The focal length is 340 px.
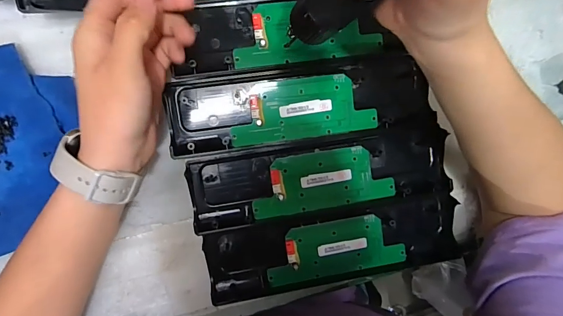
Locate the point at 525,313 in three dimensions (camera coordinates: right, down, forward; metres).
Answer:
(0.171, 0.109, 0.235)

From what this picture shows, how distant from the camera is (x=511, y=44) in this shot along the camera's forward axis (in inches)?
13.23

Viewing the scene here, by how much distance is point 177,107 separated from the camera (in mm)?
307

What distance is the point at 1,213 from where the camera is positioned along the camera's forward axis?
29.7 centimetres

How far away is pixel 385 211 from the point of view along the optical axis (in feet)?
1.103

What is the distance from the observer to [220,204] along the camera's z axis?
1.046 feet

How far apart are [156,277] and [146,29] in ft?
0.733

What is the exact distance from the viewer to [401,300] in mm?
1183

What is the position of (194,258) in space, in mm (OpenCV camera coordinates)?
(-84, 98, 324)

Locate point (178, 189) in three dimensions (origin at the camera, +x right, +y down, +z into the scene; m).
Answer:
(-0.097, 0.030, 0.318)

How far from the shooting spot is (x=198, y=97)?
31.0 centimetres

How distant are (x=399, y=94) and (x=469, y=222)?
0.156 metres

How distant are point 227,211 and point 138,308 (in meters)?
0.125

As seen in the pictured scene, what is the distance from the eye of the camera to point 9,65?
28.1 centimetres

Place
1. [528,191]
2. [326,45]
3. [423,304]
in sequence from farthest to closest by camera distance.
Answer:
[423,304] → [326,45] → [528,191]

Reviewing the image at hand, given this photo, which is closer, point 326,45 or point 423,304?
point 326,45

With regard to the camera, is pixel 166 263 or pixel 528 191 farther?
pixel 166 263

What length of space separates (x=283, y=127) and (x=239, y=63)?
69mm

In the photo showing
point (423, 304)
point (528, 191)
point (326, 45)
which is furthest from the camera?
point (423, 304)

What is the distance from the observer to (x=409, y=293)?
3.813 feet

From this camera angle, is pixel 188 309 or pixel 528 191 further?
pixel 188 309

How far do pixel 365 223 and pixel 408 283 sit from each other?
37.88 inches

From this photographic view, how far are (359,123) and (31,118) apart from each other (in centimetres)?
29.2
